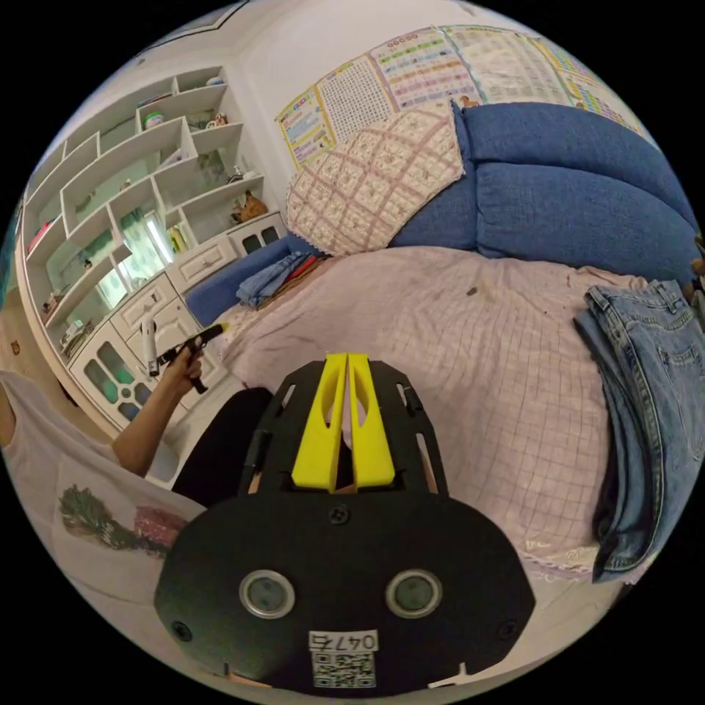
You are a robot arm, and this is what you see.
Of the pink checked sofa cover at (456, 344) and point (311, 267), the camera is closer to the pink checked sofa cover at (456, 344).
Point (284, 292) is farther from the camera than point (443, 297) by 56 centimeters.
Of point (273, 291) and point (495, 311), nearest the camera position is point (495, 311).
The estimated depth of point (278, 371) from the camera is 56 centimeters.
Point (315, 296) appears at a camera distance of 84 centimeters.
